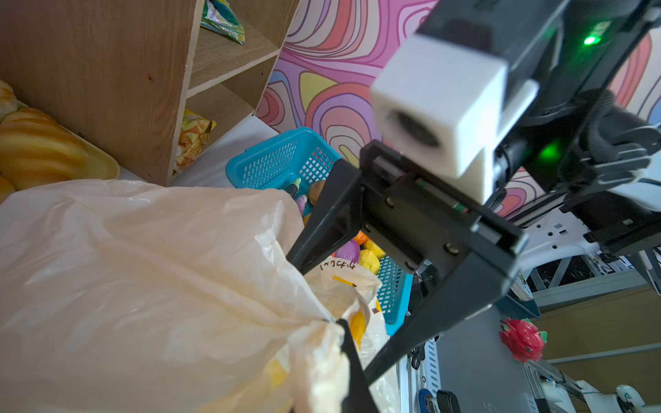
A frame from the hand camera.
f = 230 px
Which would the camera see as farther away: the surface at (335, 79) or the surface at (469, 230)? Reply in plain English.
The surface at (335, 79) is the more distant one.

The surface at (377, 367) is less than 1.8 in from camera, true? Write 1 for yes and 0 for no.
0

Which is the far one, the surface at (286, 49) or the surface at (314, 352)? Reply in plain English.
It's the surface at (286, 49).

Which of the two, the surface at (486, 46) or the surface at (601, 159), is further from the camera? Reply in plain English.
Probably the surface at (601, 159).

need distance the surface at (601, 159) to the surface at (335, 79)
Use inches. Reply in plain English.
Straight line: 21.0 in.

